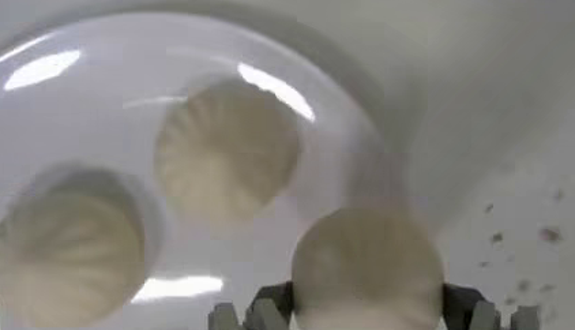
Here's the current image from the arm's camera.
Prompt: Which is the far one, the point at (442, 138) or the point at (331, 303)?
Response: The point at (442, 138)

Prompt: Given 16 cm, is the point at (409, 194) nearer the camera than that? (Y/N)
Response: N

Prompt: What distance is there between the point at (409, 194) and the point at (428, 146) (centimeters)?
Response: 3.6 cm

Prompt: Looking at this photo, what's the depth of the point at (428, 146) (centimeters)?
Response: 30.3 cm

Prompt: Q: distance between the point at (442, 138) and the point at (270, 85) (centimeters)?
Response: 12.1 cm

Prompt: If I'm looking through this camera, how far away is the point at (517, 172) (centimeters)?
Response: 30.0 cm

